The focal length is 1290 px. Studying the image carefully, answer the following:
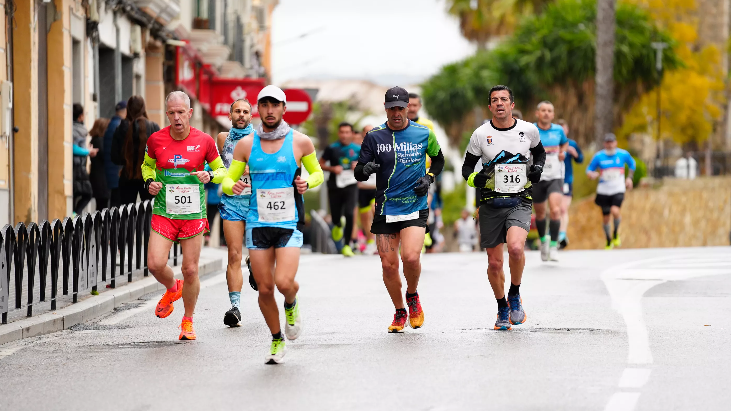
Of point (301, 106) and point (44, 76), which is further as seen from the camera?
point (301, 106)

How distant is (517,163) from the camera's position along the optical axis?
392 inches

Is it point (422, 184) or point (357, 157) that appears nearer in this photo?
point (422, 184)

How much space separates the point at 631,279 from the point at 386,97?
5691mm

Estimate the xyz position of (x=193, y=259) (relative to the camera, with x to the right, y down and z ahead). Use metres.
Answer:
(-1.30, 0.41, 9.77)

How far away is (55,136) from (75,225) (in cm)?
874

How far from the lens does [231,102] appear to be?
3633 centimetres

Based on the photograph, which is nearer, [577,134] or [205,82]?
[205,82]

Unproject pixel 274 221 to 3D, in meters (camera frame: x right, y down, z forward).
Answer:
(-0.58, 0.10, 8.25)

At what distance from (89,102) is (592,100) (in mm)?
28346

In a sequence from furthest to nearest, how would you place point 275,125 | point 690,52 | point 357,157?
point 690,52
point 357,157
point 275,125

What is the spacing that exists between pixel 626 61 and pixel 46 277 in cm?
3854

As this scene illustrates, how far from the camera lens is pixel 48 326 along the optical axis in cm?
1032

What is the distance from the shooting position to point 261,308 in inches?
327

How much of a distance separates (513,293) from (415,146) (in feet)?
4.64

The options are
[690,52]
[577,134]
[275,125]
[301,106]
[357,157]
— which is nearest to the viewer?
[275,125]

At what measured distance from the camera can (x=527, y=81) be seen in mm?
50664

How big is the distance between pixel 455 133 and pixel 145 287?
56252mm

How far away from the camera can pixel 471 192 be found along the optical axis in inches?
2425

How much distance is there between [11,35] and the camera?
1759 cm

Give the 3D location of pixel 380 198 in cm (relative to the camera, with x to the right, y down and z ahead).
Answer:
(12, -5, 976)

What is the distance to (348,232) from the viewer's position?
19140 millimetres

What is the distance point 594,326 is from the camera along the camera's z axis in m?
10.1
